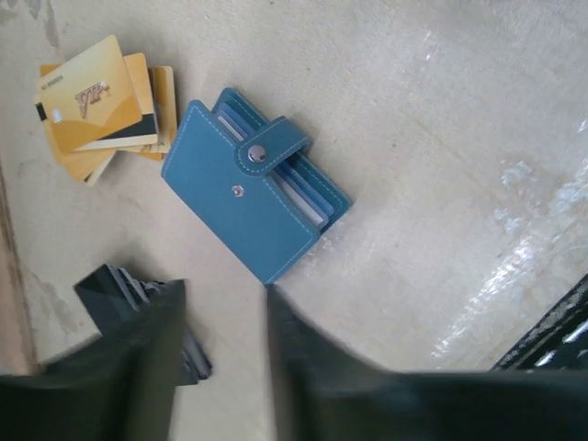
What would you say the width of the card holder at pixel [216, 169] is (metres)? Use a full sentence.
Measured across, the card holder at pixel [216, 169] comes to 0.103 m.
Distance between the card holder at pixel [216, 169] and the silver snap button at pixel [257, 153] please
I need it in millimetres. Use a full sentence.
The Euclidean distance from the card holder at pixel [216, 169] to the silver snap button at pixel [257, 153] measures 34 mm.
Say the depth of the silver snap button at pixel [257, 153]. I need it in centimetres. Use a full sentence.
In this image, the depth of the silver snap button at pixel [257, 153] is roughly 20.4 cm.
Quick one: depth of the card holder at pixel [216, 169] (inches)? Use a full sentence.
The distance from the camera to the card holder at pixel [216, 169] is 9.0 in.
